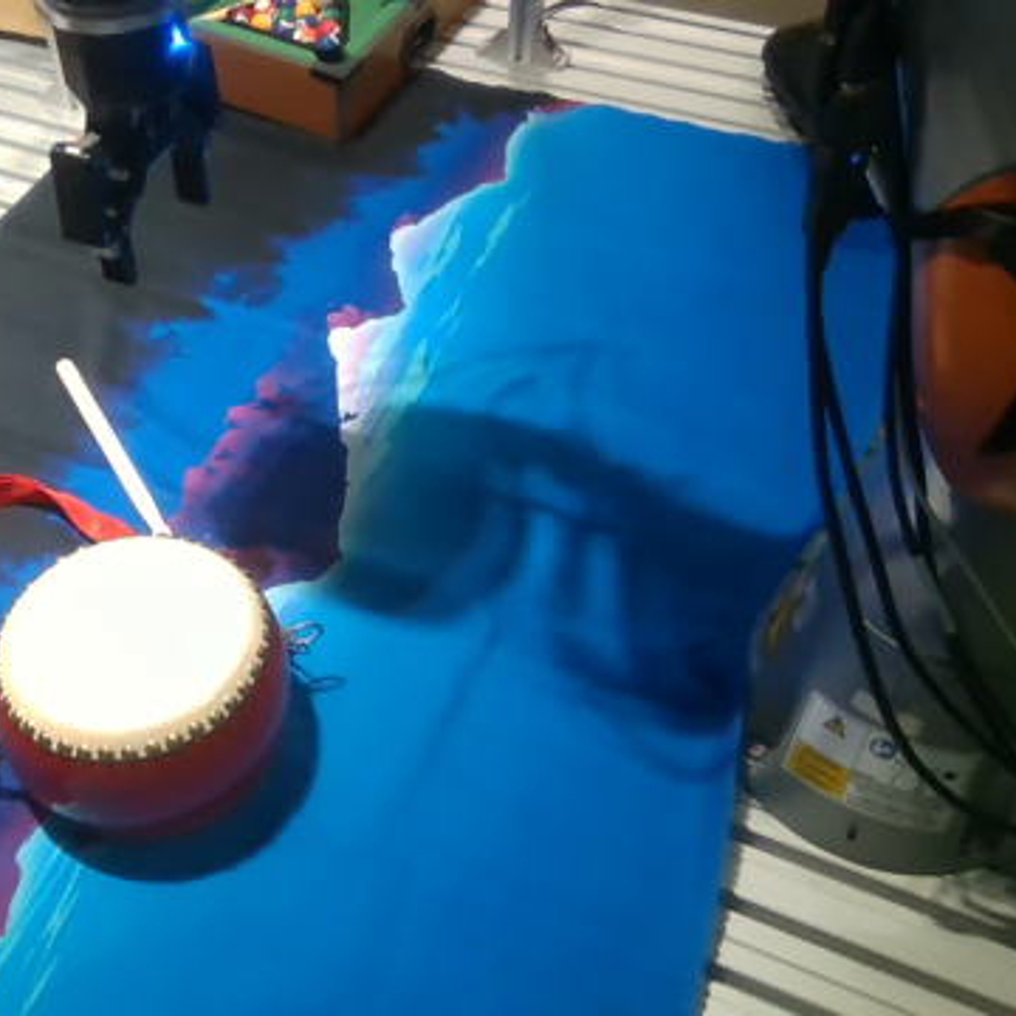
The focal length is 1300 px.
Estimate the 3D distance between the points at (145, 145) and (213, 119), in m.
0.09
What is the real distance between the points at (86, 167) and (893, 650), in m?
0.50
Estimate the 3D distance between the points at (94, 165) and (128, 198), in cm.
4.3
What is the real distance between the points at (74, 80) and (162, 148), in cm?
7.5
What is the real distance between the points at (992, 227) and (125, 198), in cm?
46.4
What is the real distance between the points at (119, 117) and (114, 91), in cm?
2.0
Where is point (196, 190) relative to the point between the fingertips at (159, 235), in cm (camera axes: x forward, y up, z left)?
1.7, 3.3, -2.2
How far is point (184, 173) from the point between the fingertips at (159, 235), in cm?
4.6
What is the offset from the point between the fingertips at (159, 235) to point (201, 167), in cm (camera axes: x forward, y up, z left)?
0.0, 4.3, -2.7
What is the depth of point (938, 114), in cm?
48.2
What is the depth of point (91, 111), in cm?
72.7
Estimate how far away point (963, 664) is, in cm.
64.9
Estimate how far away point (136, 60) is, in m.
0.70
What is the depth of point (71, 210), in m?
0.75
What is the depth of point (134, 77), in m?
0.71
